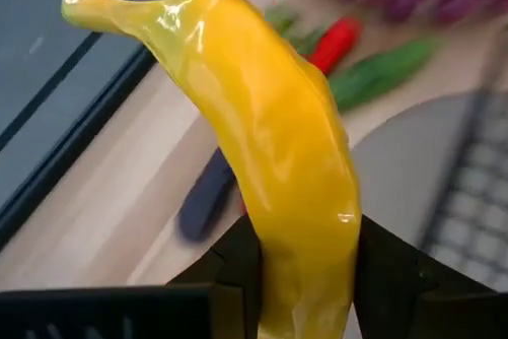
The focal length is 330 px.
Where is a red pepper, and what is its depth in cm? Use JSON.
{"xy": [339, 40], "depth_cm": 39.1}
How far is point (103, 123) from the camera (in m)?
0.411
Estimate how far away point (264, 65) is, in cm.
8.4
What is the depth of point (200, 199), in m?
0.321
